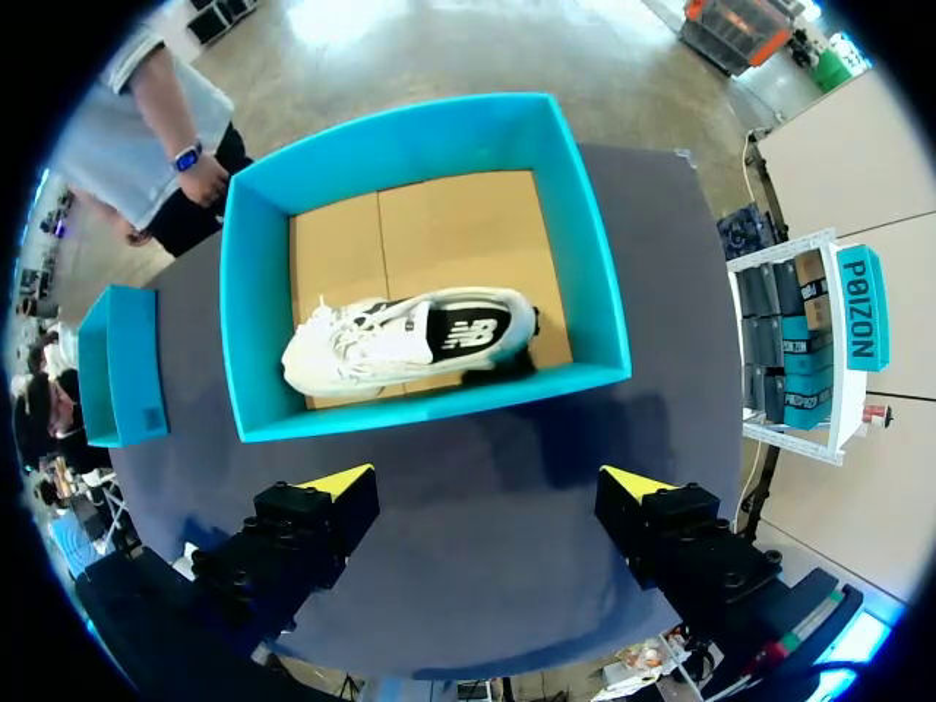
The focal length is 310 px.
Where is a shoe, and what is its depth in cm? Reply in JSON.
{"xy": [361, 347], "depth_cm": 27.1}
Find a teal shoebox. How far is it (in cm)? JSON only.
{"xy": [478, 132], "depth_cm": 27.6}
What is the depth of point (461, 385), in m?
0.357
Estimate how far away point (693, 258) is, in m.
0.382
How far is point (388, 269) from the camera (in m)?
0.360
